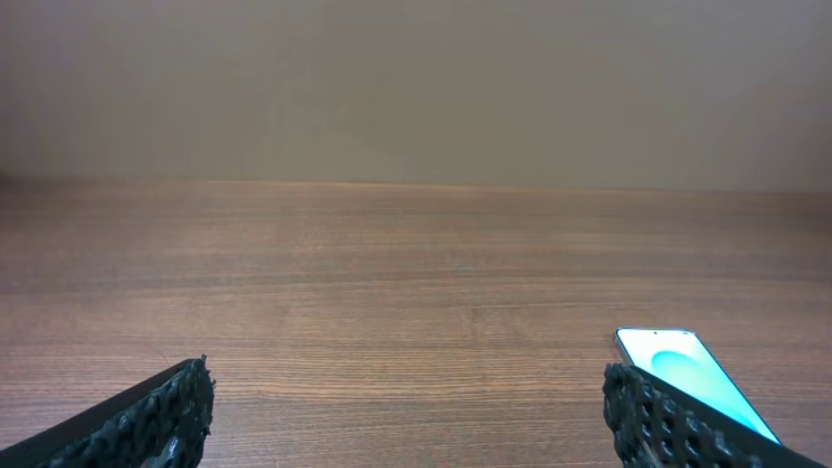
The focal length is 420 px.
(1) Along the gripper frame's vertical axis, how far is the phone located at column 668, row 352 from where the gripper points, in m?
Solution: down 0.164
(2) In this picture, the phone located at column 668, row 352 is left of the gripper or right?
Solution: right
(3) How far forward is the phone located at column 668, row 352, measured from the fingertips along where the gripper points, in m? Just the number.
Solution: 0.194
